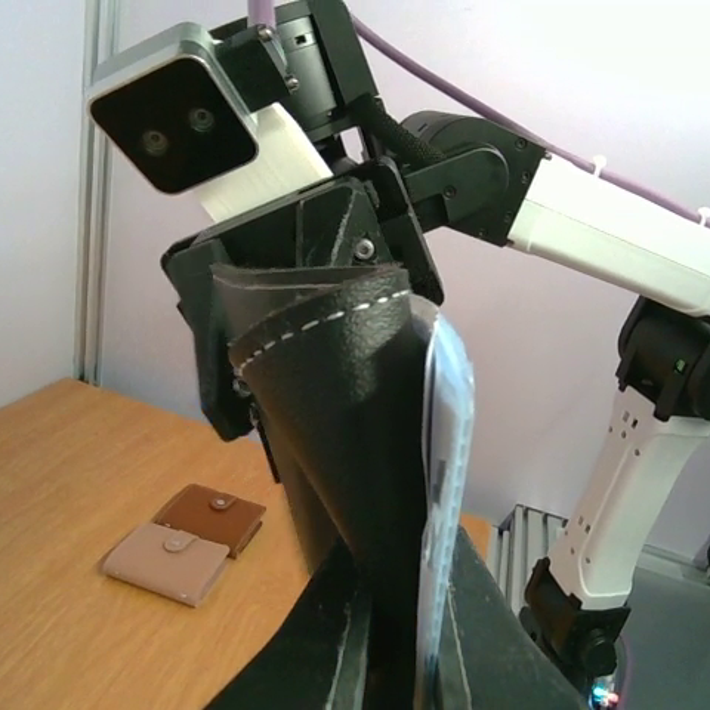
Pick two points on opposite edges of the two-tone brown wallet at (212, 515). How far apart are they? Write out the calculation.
Physical span ~ 11.0 cm
Edges: (173, 498), (254, 534)
Span in the image = sqrt((254 - 173)**2 + (534 - 498)**2) = 89 px
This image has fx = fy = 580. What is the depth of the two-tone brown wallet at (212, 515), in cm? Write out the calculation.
Distance = focal length * physical span / span in the image = 580 * 11.0 / 89 = 71.7 cm
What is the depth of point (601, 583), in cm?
48.5
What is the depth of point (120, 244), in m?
0.870
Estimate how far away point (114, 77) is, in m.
0.178
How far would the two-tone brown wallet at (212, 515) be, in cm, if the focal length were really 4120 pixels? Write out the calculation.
Distance = focal length * physical span / span in the image = 4120 * 11.0 / 89 = 509.2 cm
